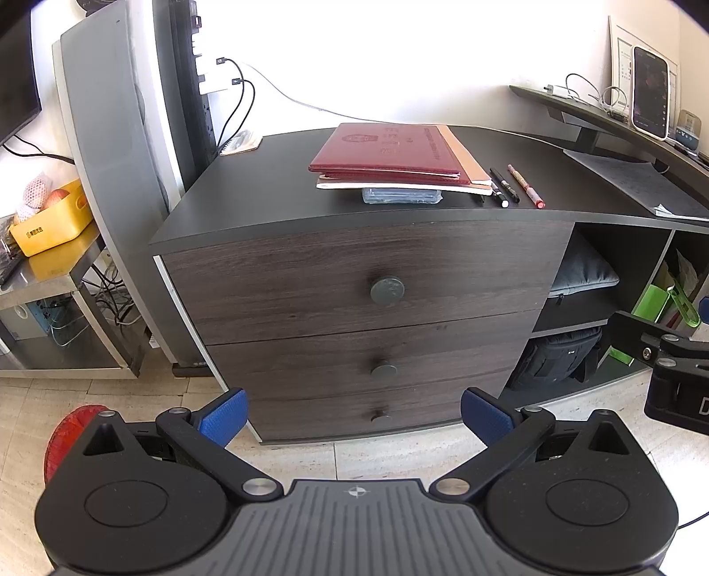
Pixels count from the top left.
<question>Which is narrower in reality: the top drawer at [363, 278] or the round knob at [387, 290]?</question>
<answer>the round knob</answer>
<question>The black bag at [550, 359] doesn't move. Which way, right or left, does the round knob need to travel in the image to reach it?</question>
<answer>right</answer>
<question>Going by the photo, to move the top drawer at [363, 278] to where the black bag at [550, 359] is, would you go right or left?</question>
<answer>right</answer>
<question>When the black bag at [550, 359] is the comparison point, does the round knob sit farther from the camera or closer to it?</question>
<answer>closer</answer>
